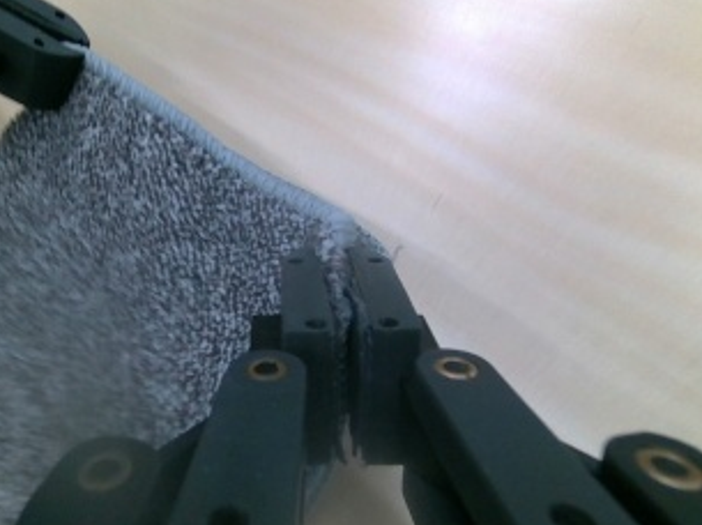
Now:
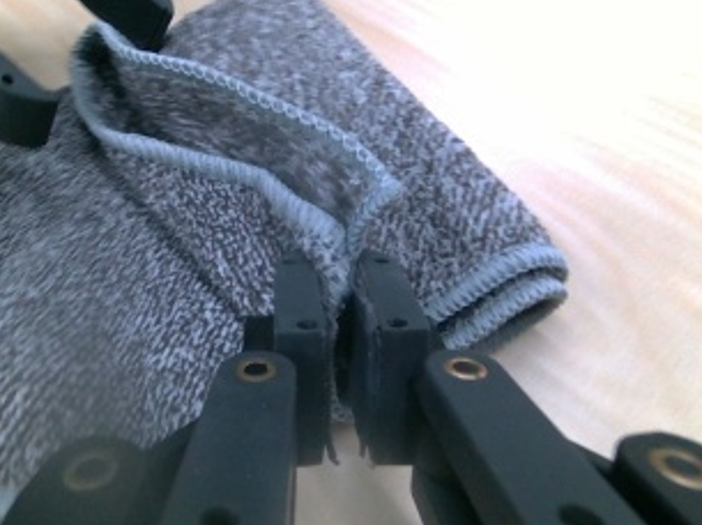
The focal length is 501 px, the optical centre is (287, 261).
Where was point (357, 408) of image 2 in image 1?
on the gripper
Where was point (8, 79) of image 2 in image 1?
moved
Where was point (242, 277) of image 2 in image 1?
moved
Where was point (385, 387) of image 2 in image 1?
on the gripper
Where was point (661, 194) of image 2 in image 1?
out of view
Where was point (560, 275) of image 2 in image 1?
out of view
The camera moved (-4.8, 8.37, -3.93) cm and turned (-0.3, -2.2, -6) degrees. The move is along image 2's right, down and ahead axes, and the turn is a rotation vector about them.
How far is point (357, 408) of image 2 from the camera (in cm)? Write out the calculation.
Match in image 1: it moves with the camera, so can't triangulate
Estimated depth ≈ 8.5 cm
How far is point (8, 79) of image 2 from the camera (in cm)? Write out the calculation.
Match in image 1: it moved, so can't triangulate
Estimated depth ≈ 12.4 cm
